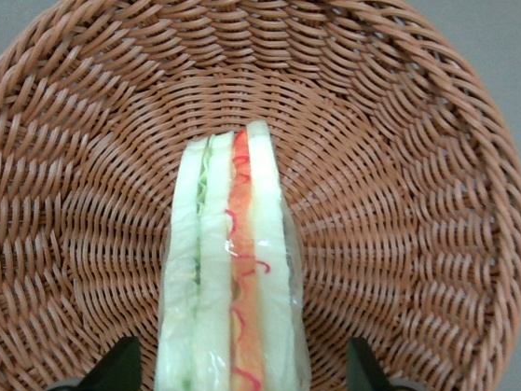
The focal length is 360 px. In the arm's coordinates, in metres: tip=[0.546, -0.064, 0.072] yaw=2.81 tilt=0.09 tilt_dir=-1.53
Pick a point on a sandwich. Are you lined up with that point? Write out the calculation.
Sandwich: pixel (231, 308)
Where the gripper would land: (246, 344)
Error right in the image ≈ -0.001 m
Error up in the image ≈ 0.028 m
Image right, in the arm's axes = (cos(yaw), sin(yaw)) = (cos(2.81), sin(2.81)) = (-0.946, 0.326)
Image up, in the arm's axes = (-sin(yaw), cos(yaw)) = (-0.326, -0.946)
Move = error right * image right + error up * image up = -0.001 * (-0.946, 0.326) + 0.028 * (-0.326, -0.946) = (-0.008, -0.027) m
Goal = tip + move = (0.546, -0.064) + (-0.008, -0.027) = (0.538, -0.091) m
Length of the move = sqrt((-0.008)^2 + (-0.027)^2) = 0.028 m
Lined up (within 0.02 m)? 0.028 >= 0.02, so no
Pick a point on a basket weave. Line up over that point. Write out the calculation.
Basket weave: pixel (411, 233)
Where the gripper would land: (246, 344)
Error right in the image ≈ 0.093 m
Error up in the image ≈ 0.044 m
Image right, in the arm's axes = (cos(yaw), sin(yaw)) = (cos(2.81), sin(2.81)) = (-0.946, 0.326)
Image up, in the arm's axes = (-sin(yaw), cos(yaw)) = (-0.326, -0.946)
Move = error right * image right + error up * image up = 0.093 * (-0.946, 0.326) + 0.044 * (-0.326, -0.946) = (-0.102, -0.011) m
Goal = tip + move = (0.546, -0.064) + (-0.102, -0.011) = (0.444, -0.075) m
Length of the move = sqrt((-0.102)^2 + (-0.011)^2) = 0.103 m
Lined up before moving (within 0.02 m)? 0.103 >= 0.02, so no
